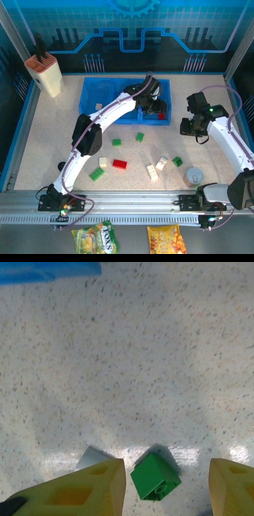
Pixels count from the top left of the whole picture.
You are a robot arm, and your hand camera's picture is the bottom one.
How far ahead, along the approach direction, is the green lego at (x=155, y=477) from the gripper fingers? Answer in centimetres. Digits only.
9.5
